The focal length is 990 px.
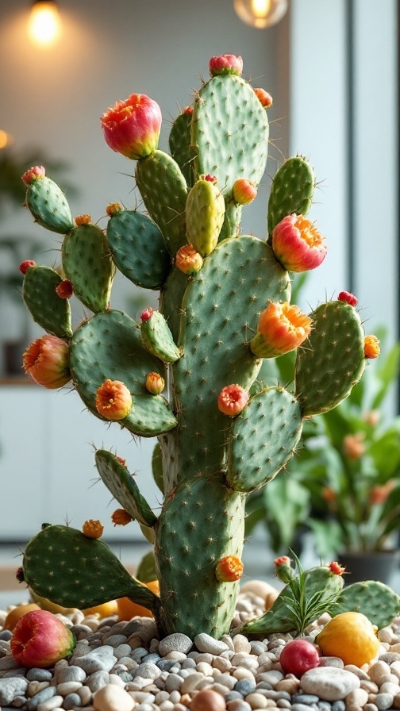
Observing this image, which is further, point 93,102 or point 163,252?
point 93,102

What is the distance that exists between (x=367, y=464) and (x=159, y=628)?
225cm

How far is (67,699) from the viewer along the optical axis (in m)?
1.07

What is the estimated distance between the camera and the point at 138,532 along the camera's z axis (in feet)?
14.7

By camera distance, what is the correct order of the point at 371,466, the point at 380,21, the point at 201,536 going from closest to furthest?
1. the point at 201,536
2. the point at 371,466
3. the point at 380,21

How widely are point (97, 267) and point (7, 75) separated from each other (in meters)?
3.91

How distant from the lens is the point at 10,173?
4.87 meters

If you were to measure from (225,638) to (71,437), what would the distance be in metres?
3.25

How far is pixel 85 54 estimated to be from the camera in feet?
16.0

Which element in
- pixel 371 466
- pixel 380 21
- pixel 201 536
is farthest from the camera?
pixel 380 21

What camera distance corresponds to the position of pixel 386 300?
4218mm

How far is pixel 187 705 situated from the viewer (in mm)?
1042

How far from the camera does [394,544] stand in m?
4.08

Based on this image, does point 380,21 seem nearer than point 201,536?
No

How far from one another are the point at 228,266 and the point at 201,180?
12 cm

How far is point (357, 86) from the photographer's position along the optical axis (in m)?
4.51

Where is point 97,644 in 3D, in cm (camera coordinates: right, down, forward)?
(-13, 37, 127)

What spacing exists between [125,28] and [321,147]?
1.20 m

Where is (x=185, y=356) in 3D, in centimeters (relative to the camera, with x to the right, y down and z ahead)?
(-2, 0, 122)

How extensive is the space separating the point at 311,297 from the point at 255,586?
2950 millimetres

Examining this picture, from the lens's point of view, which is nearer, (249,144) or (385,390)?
(249,144)

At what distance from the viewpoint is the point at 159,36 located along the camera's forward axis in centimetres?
490

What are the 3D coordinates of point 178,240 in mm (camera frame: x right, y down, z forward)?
(-27, -149, 1276)
